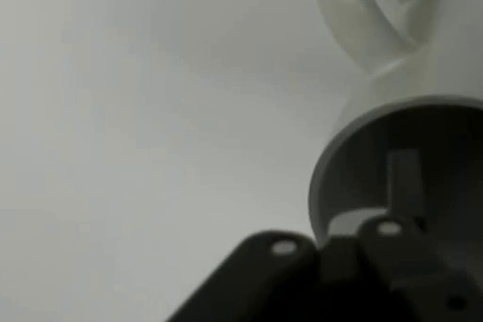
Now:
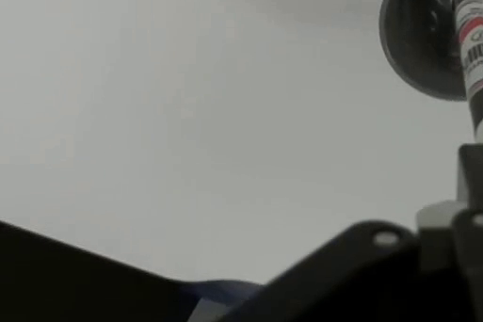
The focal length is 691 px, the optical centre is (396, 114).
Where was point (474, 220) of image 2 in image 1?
on the gripper
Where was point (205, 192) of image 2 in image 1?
[63, 260]
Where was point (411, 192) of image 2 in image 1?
hidden
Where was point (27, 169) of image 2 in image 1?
out of view
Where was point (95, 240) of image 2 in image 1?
out of view
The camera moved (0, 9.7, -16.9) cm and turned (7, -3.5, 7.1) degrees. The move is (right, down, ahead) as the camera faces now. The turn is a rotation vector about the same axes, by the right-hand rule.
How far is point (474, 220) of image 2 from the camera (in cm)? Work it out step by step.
Match in image 1: it moves with the camera, so can't triangulate
Estimated depth ≈ 12.8 cm
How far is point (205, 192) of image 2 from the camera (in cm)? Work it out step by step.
Match in image 1: (63, 260)
Lens distortion: small
Without the rotation = (63, 260) rotated by (-7, 3.5, -7.1) degrees = (128, 384)
Shift in y = 384 - 192 = 192 px
Pixels from centre = 384 - 114 = 270 px
Depth = (focal length × move down - pixels from centre × move ahead) / shift = (691 × 9.7 - 270 × (-16.9)) / 192 = (6702.7 - (-4563)) / 192 = 11265.7 / 192 = 58.7 cm
